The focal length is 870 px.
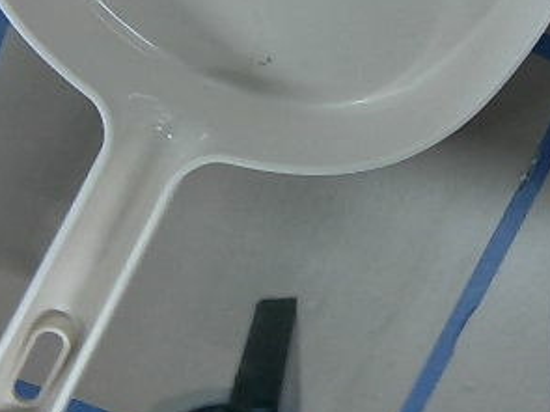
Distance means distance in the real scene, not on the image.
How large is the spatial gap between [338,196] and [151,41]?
104mm

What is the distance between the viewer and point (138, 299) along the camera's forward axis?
405 mm

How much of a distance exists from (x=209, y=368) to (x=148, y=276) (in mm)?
52

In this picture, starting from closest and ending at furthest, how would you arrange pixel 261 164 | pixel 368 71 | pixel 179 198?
pixel 261 164, pixel 368 71, pixel 179 198

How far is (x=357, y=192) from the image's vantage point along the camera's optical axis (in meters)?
0.39

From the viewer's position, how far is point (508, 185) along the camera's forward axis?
0.38 meters

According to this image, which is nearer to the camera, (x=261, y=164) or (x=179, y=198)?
(x=261, y=164)

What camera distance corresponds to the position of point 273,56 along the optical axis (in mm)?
363

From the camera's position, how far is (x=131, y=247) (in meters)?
0.32

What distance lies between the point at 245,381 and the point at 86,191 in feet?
0.64

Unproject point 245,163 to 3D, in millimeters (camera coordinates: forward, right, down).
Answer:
(336, -11, -17)

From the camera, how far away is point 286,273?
0.40 m

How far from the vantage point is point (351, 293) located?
1.313 feet

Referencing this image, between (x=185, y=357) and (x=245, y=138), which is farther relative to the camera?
(x=185, y=357)

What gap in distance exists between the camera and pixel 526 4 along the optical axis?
0.34m

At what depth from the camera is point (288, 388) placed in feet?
0.45

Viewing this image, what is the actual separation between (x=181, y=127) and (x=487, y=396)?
0.20 meters

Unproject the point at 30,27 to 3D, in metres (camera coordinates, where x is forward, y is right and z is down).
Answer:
(0.316, -0.086, -0.064)

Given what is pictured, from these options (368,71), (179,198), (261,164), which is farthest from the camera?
(179,198)

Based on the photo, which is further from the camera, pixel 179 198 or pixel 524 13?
pixel 179 198

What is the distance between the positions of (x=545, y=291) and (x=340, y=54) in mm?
146

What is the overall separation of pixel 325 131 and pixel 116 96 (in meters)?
0.09

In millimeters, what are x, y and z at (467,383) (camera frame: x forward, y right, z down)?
(413, 90, 83)
